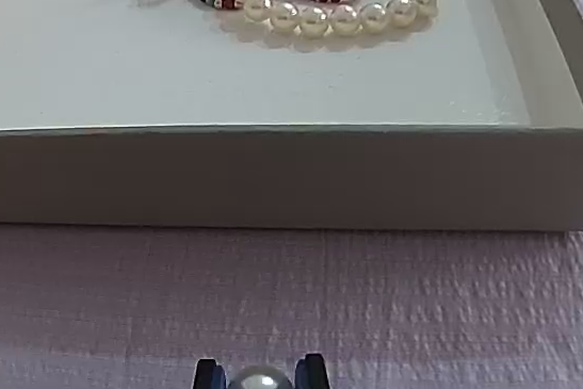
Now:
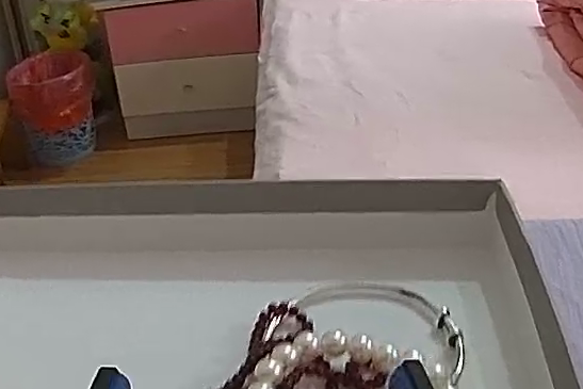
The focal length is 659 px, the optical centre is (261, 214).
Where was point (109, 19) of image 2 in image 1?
out of view
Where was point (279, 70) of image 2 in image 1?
out of view
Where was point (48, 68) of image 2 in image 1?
out of view
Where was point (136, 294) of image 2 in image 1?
out of view
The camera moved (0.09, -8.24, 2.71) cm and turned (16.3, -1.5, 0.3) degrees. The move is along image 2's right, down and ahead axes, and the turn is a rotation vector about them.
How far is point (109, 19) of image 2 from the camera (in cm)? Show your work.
Same point in image 1: out of view, so can't triangulate
Estimated depth: about 175.8 cm
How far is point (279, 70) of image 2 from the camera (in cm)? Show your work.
Same point in image 1: out of view, so can't triangulate
Estimated depth: about 123.4 cm
